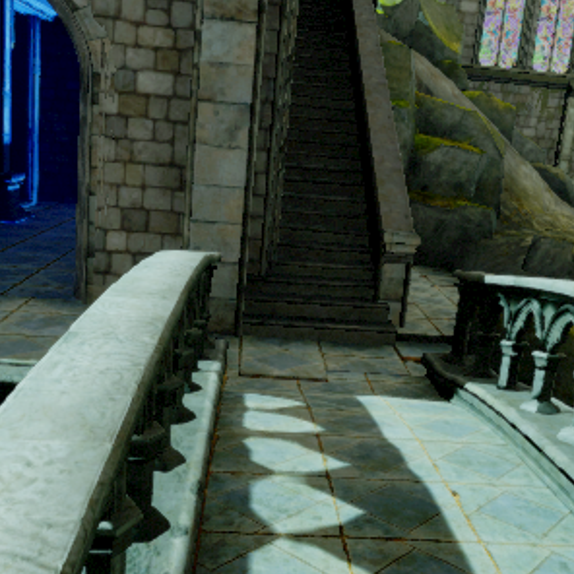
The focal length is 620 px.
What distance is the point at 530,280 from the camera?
5.26 meters

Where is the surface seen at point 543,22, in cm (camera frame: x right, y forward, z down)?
(1978, 4605, -2044)

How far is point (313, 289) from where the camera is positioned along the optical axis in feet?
30.4

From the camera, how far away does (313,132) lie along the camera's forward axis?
11.7 meters

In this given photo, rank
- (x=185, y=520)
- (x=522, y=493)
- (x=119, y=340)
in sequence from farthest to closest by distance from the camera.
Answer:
(x=522, y=493)
(x=185, y=520)
(x=119, y=340)

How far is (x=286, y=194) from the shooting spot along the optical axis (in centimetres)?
1039

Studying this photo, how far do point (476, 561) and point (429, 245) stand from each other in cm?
1076

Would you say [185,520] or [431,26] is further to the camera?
[431,26]

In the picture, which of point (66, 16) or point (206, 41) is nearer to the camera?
point (206, 41)

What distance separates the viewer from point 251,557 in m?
3.53

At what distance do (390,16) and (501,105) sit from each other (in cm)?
476

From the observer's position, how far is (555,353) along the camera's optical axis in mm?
5213

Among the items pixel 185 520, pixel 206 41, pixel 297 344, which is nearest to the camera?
pixel 185 520

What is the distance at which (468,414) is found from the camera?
621 cm

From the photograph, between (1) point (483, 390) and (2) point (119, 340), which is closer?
(2) point (119, 340)

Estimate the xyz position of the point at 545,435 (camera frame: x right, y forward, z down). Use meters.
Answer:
(1.97, 4.77, 1.11)

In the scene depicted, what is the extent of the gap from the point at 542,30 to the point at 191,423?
51.0m

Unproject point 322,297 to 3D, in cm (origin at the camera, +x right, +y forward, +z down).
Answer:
(54, 914, 13)

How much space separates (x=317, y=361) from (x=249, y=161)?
2.73 metres

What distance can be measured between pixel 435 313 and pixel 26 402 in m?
8.81

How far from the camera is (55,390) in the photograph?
6.18 ft

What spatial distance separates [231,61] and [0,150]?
33.1 ft

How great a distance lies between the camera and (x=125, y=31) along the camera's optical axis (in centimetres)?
860
